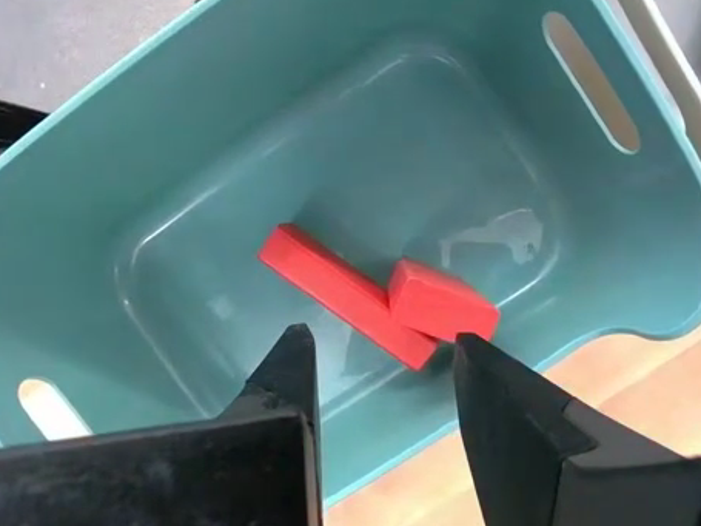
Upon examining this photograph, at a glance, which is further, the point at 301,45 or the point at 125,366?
the point at 125,366

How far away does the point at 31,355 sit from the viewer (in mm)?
170

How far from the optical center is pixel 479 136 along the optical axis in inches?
7.89

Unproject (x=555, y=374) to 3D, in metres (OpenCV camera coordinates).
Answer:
(0.088, 0.048, 0.208)

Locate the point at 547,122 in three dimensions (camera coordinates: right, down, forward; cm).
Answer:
(7.2, -5.1, 17.7)

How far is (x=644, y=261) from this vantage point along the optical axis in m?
0.15

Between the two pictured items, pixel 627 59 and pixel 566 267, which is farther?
pixel 566 267

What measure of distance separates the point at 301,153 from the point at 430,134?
0.05 metres

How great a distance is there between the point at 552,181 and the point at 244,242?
129 mm

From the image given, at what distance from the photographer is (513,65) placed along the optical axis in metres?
0.17

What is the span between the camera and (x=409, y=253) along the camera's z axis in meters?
0.21

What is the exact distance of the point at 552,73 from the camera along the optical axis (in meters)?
0.16

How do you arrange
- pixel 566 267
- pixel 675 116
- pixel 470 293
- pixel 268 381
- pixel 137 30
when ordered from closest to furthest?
pixel 268 381 → pixel 675 116 → pixel 470 293 → pixel 566 267 → pixel 137 30

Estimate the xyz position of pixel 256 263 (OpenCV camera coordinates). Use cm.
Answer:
(-3.9, 0.0, 21.3)

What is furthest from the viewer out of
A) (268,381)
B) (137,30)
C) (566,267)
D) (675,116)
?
(137,30)

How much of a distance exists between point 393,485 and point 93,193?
0.551 ft

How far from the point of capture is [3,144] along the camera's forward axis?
0.702ft

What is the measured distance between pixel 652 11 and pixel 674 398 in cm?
16.0

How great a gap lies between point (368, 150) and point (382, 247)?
40mm

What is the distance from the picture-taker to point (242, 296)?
8.46 inches

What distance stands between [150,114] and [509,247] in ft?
0.46

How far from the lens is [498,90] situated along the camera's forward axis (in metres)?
0.19

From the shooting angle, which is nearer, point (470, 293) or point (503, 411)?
point (503, 411)
